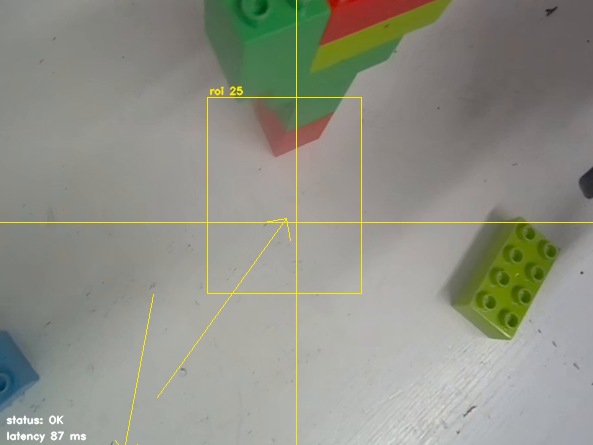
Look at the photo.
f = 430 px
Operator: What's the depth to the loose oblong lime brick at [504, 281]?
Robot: 0.264 meters
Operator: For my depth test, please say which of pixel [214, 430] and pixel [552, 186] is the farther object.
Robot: Pixel [552, 186]
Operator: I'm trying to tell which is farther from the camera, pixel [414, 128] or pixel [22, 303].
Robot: Pixel [414, 128]
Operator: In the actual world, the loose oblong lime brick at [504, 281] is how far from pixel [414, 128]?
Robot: 0.106 meters
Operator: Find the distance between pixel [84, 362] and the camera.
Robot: 0.230 meters
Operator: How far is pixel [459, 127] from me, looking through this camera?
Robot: 0.301 meters
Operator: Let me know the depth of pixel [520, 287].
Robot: 0.265 meters
